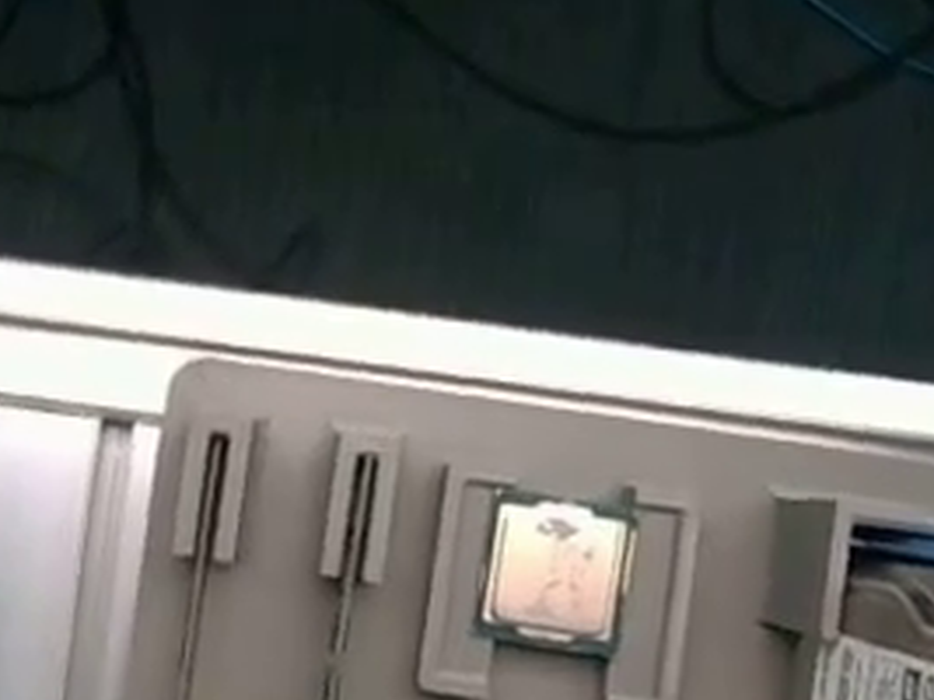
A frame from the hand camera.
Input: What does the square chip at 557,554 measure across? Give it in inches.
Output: 1.4 in
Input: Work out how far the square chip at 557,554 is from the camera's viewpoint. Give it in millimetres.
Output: 345 mm
